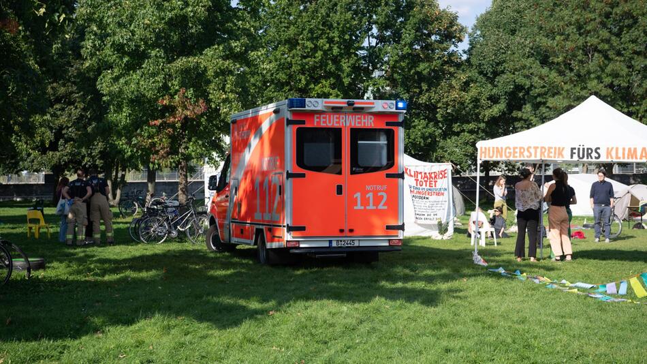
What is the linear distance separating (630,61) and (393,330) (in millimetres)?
34642

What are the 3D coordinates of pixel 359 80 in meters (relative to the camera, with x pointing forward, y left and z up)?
(42.56, -2.01, 5.73)

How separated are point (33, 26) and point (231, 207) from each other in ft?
19.0

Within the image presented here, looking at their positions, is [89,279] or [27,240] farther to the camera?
[27,240]

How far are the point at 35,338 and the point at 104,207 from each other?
1160cm

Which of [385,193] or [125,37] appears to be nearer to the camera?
[385,193]

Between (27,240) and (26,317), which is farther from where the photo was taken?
(27,240)

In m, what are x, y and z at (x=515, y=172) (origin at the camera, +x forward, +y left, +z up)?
(57.12, -14.48, 0.69)

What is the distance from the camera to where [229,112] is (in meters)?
27.3

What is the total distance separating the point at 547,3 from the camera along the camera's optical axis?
1626 inches

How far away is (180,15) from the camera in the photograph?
2709cm

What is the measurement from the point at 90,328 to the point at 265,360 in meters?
2.44

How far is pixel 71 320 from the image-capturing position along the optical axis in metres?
8.65

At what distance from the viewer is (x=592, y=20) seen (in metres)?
38.8

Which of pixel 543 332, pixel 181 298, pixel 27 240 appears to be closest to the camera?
pixel 543 332

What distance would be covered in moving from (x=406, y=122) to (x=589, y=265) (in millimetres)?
30525

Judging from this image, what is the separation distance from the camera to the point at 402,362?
675cm

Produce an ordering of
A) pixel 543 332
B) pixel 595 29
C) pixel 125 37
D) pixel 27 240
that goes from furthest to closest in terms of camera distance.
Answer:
pixel 595 29
pixel 125 37
pixel 27 240
pixel 543 332

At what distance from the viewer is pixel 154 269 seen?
1358 cm

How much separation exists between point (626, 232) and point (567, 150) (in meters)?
11.5

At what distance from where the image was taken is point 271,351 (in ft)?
23.8

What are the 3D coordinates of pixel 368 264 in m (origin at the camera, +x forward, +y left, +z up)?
(14.44, -0.86, -1.58)

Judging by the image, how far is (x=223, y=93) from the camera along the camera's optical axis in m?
27.2
